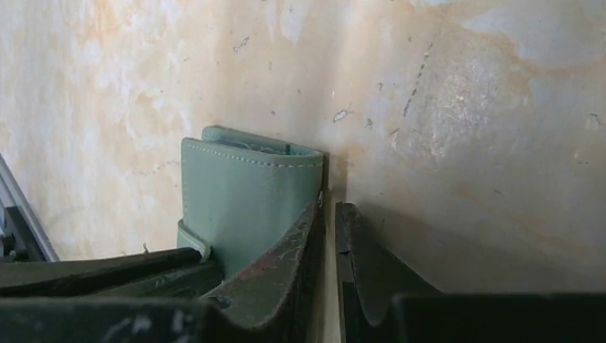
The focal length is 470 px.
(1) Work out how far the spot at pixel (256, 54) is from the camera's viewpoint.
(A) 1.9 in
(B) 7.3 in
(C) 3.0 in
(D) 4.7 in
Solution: (B)
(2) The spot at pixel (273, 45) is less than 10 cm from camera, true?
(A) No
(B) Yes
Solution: (A)
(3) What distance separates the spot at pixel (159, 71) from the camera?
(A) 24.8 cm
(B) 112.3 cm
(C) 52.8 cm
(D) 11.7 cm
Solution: (A)
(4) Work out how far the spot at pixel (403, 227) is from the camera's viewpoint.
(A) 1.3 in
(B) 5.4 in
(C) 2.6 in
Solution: (B)
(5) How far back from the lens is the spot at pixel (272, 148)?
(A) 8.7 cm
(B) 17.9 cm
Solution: (B)
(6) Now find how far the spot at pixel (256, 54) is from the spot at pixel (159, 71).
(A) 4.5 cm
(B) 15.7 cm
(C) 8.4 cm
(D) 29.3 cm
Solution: (C)
